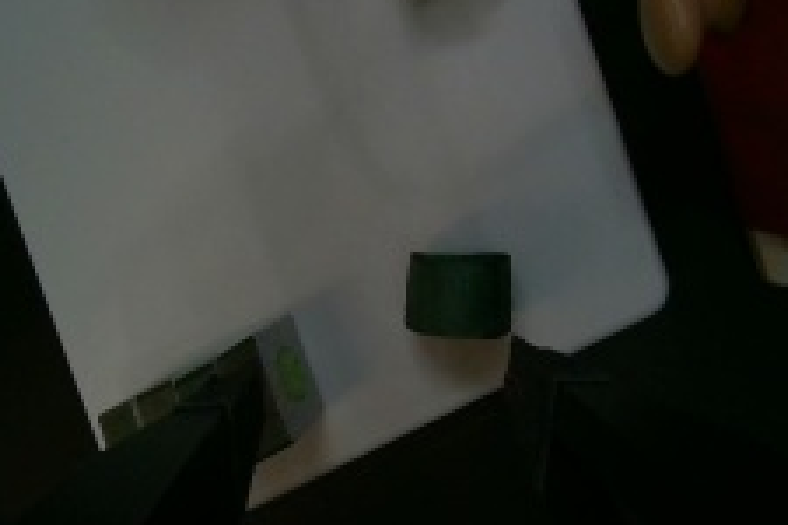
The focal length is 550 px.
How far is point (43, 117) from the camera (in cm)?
26.8
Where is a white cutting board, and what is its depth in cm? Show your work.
Location: (208, 99)
Edges: (14, 207), (577, 4)
Apparent size = sqrt((577 - 14)^2 + (207 - 4)^2) = 598 px
Actual size: about 27.1 cm
Distance = focal length * actual size / apparent size = 550 * 27.1 / 598 = 24.9 cm
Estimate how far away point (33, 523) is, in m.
0.078
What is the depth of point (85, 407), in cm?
28.2
